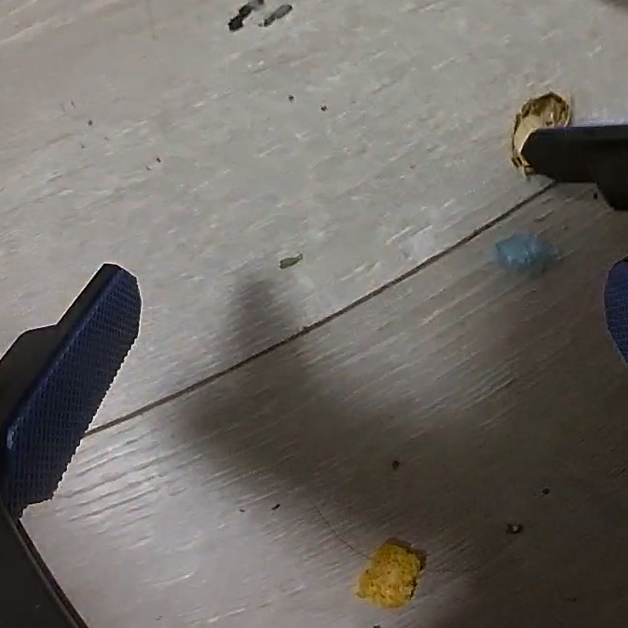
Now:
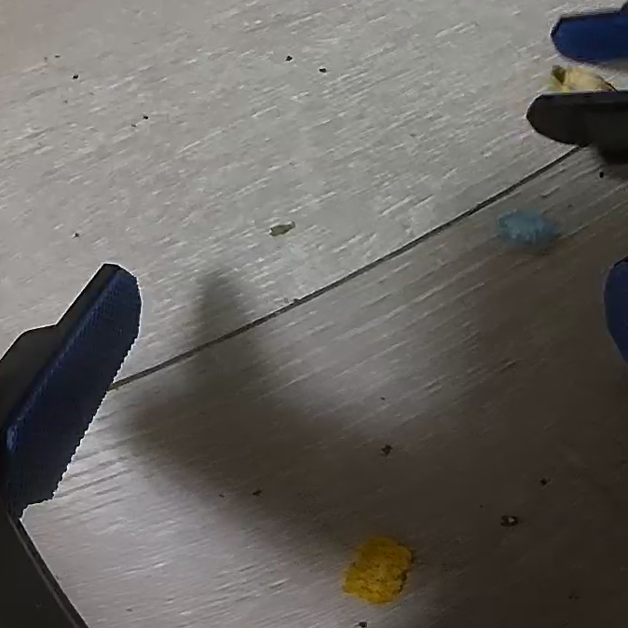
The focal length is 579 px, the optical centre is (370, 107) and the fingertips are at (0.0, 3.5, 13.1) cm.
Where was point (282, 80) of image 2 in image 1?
[286, 119]
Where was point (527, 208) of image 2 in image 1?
[523, 231]
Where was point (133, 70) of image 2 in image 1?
[145, 115]
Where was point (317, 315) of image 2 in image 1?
[326, 341]
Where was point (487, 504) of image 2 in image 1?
[492, 513]
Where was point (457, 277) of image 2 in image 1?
[456, 300]
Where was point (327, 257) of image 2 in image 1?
[334, 287]
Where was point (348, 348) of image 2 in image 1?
[357, 371]
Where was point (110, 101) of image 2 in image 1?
[124, 145]
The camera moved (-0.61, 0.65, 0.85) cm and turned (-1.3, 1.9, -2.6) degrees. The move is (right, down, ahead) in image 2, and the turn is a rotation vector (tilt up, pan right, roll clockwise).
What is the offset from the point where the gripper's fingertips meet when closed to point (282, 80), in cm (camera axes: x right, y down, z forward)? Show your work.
Match in image 1: (286, 119)
Lens distortion: small
Without the rotation = (286, 119) rotated by (1.3, -1.9, 2.6) degrees = (266, 102)
Disparity in y = 102 - 80 = 22 px
Pixels from centre = 102 - 107 = -5 px
Depth = (focal length · move down - pixels from centre · move ahead) / disparity = (579 · 0.65 - (-5) · 0.85) / 22 = (376.35 - (-4.25)) / 22 = 380.6 / 22 = 17.3 cm
Right of the camera = (x - centre x) · depth / focal length = (282 - 370) · 17.3 / 579 = -2.6 cm
Down from the camera = (y - centre y) · depth / focal length = (80 - 107) · 17.3 / 579 = -0.8 cm
From the fingertips = (right, down, depth) - fingertips = (-2.6, -0.8, 17.3) - (0.0, 3.5, 13.1) = (-2.6, -4.3, 4.2) cm
Between the fingers? no
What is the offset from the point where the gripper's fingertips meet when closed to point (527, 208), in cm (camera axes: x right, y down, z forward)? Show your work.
Match in image 1: (523, 231)
Lens distortion: small
Without the rotation = (523, 231) rotated by (1.3, -1.9, 2.6) degrees = (497, 223)
Disparity in x = 497 - 527 = -30 px
Pixels from centre = 497 - 370 = 127 px
Depth = (focal length · move right - pixels from centre · move ahead) / disparity = (579 · (-0.61) - 127 · 0.85) / (-30) = (-353.19 - 107.95) / (-30) = -461.14 / (-30) = 15.4 cm
Right of the camera ≈ 4.4 cm
Down from the camera ≈ 2.8 cm
From the fingertips = (right, down, depth) - fingertips = (4.4, 2.8, 15.4) - (0.0, 3.5, 13.1) = (4.4, -0.7, 2.3) cm
Between the fingers? no
